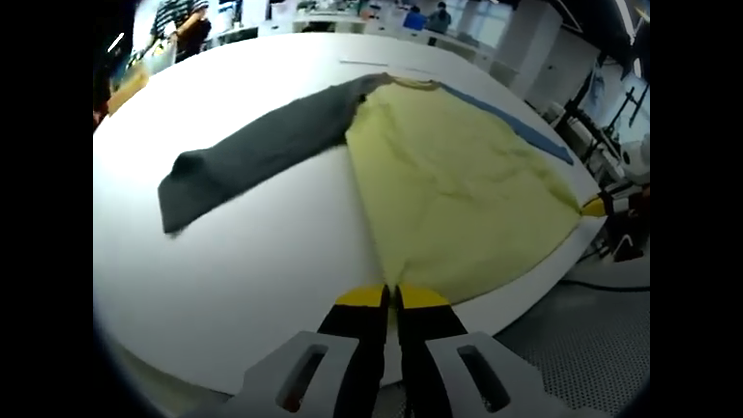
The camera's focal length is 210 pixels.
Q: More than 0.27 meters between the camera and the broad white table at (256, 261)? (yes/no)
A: no
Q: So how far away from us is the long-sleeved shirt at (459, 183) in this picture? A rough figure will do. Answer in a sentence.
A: The estimated depth of the long-sleeved shirt at (459, 183) from the camera is 0.20 meters.
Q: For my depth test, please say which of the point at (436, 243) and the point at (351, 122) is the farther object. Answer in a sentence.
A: Seen from the camera, of the point at (436, 243) and the point at (351, 122) the further one is the point at (351, 122).
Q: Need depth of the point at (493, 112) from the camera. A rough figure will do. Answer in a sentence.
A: The point at (493, 112) sits 0.38 meters from the camera.
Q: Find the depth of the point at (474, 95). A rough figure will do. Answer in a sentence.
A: Seen from the camera, the point at (474, 95) lies at a depth of 0.43 meters.
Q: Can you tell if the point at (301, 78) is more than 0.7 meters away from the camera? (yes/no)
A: no
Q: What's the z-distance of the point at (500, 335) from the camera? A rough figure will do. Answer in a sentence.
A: The z-distance from the camera to the point at (500, 335) is 0.12 meters.
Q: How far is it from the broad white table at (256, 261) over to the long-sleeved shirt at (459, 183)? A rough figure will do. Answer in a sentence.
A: A string stretched from the broad white table at (256, 261) to the long-sleeved shirt at (459, 183) would measure 0.20 meters.
